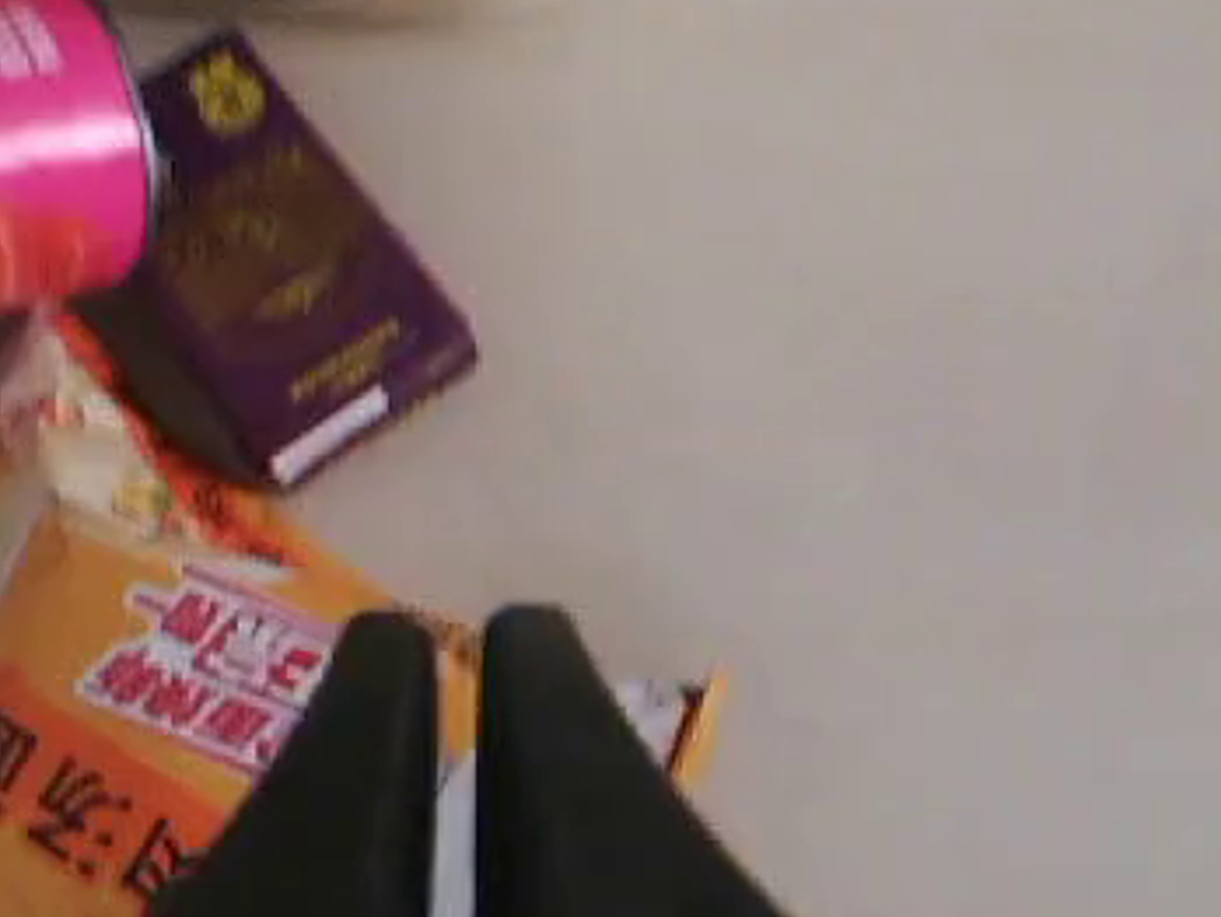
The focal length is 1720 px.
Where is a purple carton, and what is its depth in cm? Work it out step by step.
Location: (285, 260)
Edge pixels: (144, 93), (374, 431)
Apparent size = √((374 - 144)² + (431 - 93)²) = 409 px
True size ≈ 8.7 cm
Depth = focal length · true size / apparent size = 1720 · 8.7 / 409 = 36.6 cm
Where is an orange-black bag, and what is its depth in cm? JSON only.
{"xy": [22, 803], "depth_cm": 29.8}
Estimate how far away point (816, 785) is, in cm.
33.0
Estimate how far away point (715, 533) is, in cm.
34.8
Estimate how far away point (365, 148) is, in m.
0.387
